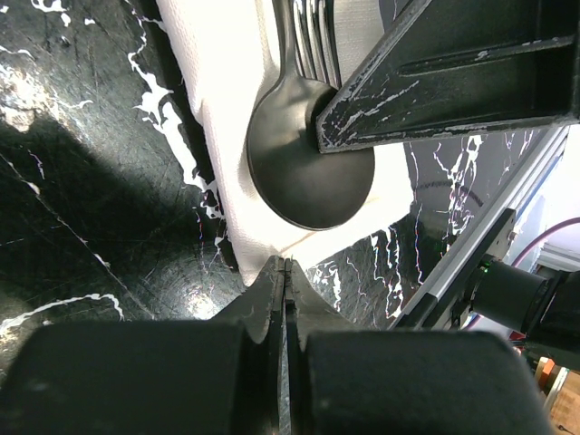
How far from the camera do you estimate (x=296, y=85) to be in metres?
0.127

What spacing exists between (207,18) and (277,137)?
0.140 ft

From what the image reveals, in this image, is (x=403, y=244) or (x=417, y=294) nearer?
(x=403, y=244)

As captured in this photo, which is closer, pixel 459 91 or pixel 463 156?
pixel 459 91

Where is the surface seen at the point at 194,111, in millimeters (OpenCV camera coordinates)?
(-32, -35, 115)

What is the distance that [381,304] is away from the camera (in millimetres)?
271

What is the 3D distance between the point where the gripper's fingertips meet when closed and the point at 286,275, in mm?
28

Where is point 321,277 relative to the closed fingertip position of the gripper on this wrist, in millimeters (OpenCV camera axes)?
(19, 14, 56)

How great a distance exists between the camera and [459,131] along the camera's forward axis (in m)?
0.119

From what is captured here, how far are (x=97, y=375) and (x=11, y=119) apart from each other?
88mm

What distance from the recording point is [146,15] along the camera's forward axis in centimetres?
10.2

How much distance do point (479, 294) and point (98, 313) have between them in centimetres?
36.9

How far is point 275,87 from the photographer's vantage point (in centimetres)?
12.4

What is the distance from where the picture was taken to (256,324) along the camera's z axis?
79mm

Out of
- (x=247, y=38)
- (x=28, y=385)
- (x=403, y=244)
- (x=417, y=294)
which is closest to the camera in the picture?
(x=28, y=385)

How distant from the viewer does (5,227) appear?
95mm

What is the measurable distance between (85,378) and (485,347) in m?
0.037

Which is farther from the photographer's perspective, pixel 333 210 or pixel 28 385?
pixel 333 210

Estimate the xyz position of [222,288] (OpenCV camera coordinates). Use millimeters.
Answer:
(-30, 30, 155)

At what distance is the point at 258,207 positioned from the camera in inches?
5.42

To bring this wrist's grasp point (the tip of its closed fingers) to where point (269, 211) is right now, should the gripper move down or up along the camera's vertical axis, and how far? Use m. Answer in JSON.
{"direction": "up", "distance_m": 0.023}

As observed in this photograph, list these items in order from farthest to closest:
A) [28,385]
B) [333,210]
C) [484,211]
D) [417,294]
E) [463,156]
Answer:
[484,211] → [417,294] → [463,156] → [333,210] → [28,385]

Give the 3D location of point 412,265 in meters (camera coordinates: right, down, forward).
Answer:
(0.099, 0.036, 0.288)

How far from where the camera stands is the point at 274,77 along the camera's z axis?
0.407 feet

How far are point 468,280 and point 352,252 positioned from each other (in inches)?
8.60

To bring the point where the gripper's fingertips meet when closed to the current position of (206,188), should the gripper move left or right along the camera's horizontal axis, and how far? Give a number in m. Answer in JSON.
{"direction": "left", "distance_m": 0.030}

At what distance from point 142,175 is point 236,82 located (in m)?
0.043
